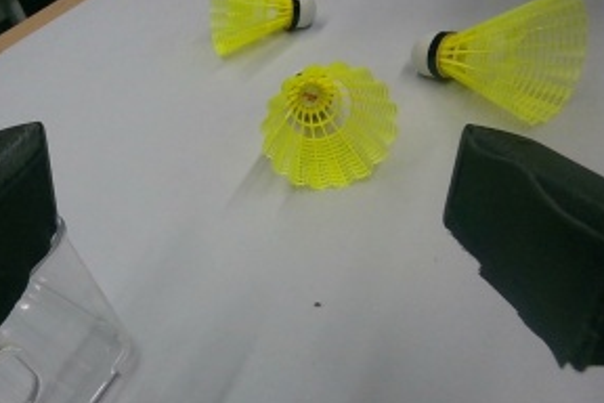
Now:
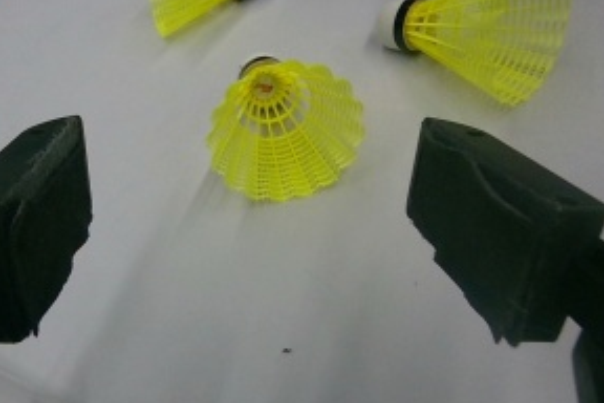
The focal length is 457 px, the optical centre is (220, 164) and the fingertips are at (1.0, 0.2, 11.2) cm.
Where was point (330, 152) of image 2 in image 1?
[366, 150]
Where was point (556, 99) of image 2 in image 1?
[572, 123]
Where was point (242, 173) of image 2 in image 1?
[287, 161]
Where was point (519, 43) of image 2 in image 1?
[540, 74]
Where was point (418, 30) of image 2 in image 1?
[449, 57]
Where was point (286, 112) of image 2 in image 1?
[327, 118]
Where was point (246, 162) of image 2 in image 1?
[291, 154]
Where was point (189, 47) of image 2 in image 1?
[242, 66]
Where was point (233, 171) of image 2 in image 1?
[280, 158]
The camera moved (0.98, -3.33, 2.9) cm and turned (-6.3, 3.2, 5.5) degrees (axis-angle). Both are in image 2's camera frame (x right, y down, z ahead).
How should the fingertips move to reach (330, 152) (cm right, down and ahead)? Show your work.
Same point in image 1: (366, 150)
Lens distortion: small
With the camera's turn undone = (366, 150) rotated by (6.3, -3.2, -5.5) degrees = (335, 87)
Parallax in y = 87 − 152 = -65 px
Pixels from centre = 87 − 164 = -77 px
Depth = (focal length × move down − pixels from centre × move ahead) ÷ parallax = (457 × (-3.33) − (-77) × 2.9) ÷ (-65) = (-1521.81 − (-223.3)) ÷ (-65) = -1298.51 ÷ (-65) = 20.0 cm
Right of the camera = (x − centre x) × depth ÷ focal length = (330 − 220) × 20.0 ÷ 457 = 4.8 cm
Down from the camera = (y − centre y) × depth ÷ focal length = (152 − 164) × 20.0 ÷ 457 = -0.5 cm
Offset = (right, down, depth) − fingertips = (4.8, -0.5, 20.0) − (1.0, 0.2, 11.2) = (3.8, -0.7, 8.8) cm
Between the fingers? no
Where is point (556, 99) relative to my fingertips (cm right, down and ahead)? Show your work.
Same point in image 1: (572, 123)
Lens distortion: small
With the camera's turn undone = (572, 123) rotated by (6.3, -3.2, -5.5) degrees = (532, 42)
Parallax in y = 42 − 99 = -57 px
Pixels from centre = 42 − 164 = -122 px
Depth = (focal length × move down − pixels from centre × move ahead) ÷ parallax = (457 × (-3.33) − (-122) × 2.9) ÷ (-57) = (-1521.81 − (-353.8)) ÷ (-57) = -1168.01 ÷ (-57) = 20.5 cm
Right of the camera ≈ 15.3 cm
Down from the camera ≈ -2.9 cm
Offset = (right, down, depth) − fingertips = (15.3, -2.9, 20.5) − (1.0, 0.2, 11.2) = (14.3, -3.1, 9.3) cm
Between the fingers? no
